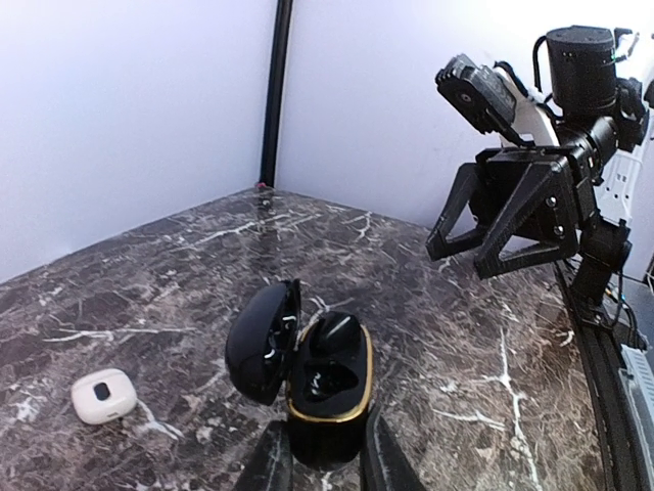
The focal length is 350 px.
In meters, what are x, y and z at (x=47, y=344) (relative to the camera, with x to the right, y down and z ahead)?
(-0.274, 0.098, 0.272)

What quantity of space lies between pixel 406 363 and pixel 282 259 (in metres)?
0.248

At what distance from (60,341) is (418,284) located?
0.453 meters

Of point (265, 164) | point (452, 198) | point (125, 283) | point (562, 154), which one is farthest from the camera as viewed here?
point (265, 164)

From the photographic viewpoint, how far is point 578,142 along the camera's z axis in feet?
0.666

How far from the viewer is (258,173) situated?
2.965 feet

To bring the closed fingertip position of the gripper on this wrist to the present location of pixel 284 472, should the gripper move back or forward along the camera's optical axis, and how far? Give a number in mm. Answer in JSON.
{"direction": "back", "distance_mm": 18}

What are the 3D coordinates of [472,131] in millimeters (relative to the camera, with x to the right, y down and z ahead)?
(331, -248, 678)

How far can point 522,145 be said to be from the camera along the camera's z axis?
0.700ft

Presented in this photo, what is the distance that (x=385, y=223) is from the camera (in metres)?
0.704

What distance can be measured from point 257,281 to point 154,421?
9.40 inches

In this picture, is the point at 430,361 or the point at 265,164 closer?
the point at 430,361

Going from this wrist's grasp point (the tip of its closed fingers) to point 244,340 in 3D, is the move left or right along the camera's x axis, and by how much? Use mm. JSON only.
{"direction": "left", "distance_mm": 22}

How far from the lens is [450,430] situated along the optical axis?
0.253 m

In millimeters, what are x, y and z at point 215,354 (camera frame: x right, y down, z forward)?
(-98, 101, 312)

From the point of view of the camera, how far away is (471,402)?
283 mm

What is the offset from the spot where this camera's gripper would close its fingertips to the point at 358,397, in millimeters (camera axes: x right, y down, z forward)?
(8, -16, -9)

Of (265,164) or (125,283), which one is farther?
(265,164)

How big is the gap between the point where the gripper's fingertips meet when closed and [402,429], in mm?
199

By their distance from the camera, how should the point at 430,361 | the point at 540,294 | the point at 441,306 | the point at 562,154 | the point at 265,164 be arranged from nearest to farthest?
the point at 562,154
the point at 430,361
the point at 441,306
the point at 540,294
the point at 265,164

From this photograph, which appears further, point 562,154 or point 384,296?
point 384,296

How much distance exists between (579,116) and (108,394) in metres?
0.419

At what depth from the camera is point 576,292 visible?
47.4 centimetres

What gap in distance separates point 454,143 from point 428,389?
57.6cm

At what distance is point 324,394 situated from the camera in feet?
0.281

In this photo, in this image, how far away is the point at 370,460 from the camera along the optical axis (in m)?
0.070

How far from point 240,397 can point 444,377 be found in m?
0.193
